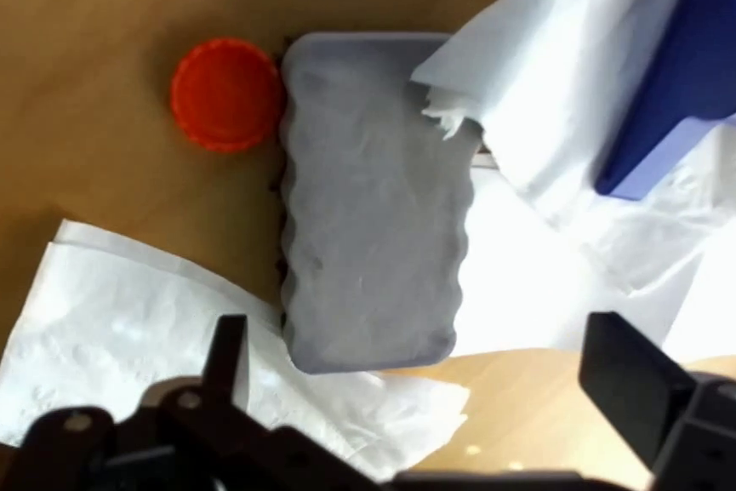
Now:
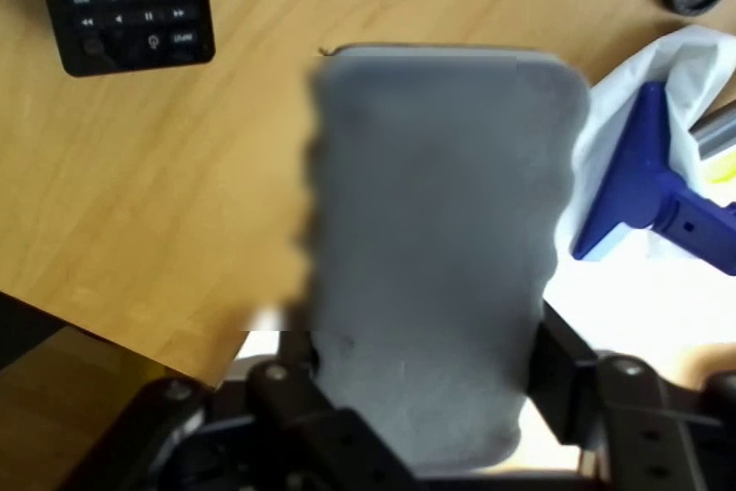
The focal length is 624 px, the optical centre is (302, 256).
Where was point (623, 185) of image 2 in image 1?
[692, 52]
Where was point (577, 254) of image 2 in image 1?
[602, 185]
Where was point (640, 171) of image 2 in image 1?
[727, 17]
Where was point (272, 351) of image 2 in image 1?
[84, 304]
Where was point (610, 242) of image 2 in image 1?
[663, 160]
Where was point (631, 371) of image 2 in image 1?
on the gripper
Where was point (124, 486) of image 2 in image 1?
on the gripper
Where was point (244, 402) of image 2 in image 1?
on the gripper
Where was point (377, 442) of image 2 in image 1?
on the gripper
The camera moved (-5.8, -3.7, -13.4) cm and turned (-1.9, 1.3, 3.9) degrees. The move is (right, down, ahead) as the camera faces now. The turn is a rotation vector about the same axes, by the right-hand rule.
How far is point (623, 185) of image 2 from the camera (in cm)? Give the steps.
Same point in image 1: (692, 52)
Lens distortion: small
Without the rotation = (692, 52) rotated by (1.9, -1.3, -3.9) degrees = (662, 6)
Shift in y = 6 - 185 = -179 px
Pixels from centre = 6 - 256 = -250 px
Depth = (focal length · move down - pixels from centre · move ahead) / shift = (624 · (-3.7) - (-250) · (-13.4)) / (-179) = (-2308.8 - 3350) / (-179) = -5658.8 / (-179) = 31.6 cm
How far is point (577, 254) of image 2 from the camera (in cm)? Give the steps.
Same point in image 1: (602, 185)
Lens distortion: small
Without the rotation = (602, 185) rotated by (1.9, -1.3, -3.9) degrees = (580, 145)
Shift in y = 145 - 254 = -109 px
Pixels from centre = 145 - 256 = -111 px
Depth = (focal length · move down - pixels from centre · move ahead) / shift = (624 · (-3.7) - (-111) · (-13.4)) / (-109) = (-2308.8 - 1487.4) / (-109) = -3796.2 / (-109) = 34.8 cm
